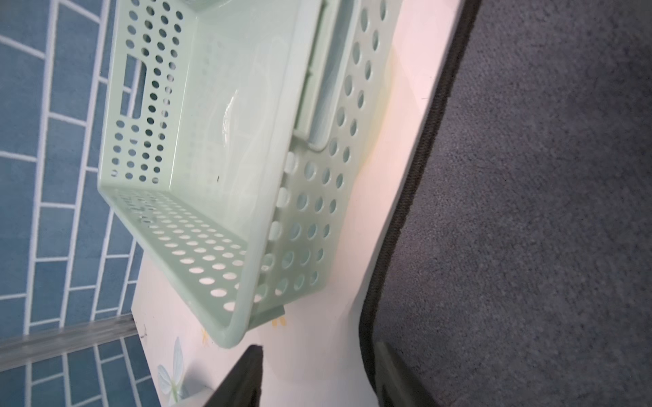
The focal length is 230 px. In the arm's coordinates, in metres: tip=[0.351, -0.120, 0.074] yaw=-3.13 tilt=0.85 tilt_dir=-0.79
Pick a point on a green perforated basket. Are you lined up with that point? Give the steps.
Green perforated basket: at (218, 141)
Where the gripper would land if lowered vertically: (379, 307)
Gap right in the picture ≈ -0.179 m
Gap up in the picture ≈ 0.139 m
Picture right, in the arm's axes = (cos(yaw), sin(yaw)) = (cos(-3.13), sin(-3.13)) = (-1.000, -0.012)
Picture up, in the arm's axes = (-sin(yaw), cos(yaw)) = (0.012, -1.000)
Move = gap right × picture right + gap up × picture up = -0.179 × (-1.000, -0.012) + 0.139 × (0.012, -1.000) = (0.181, -0.137) m
Target = tip + move = (0.351, -0.120) + (0.181, -0.137) = (0.532, -0.257) m
Distance to move = √(0.181² + (-0.137)²) = 0.227 m
Lined up (within 0.02 m)? 0.227 ≥ 0.02, so no
